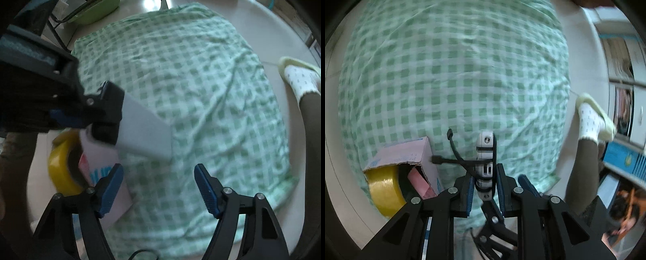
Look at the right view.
lens-to-green-and-white checked cloth seen at (455, 79) distance	17.9 cm
less depth (the point at (581, 179) vs the point at (433, 126))	The point at (433, 126)
range to the point at (555, 57)	23.4 cm
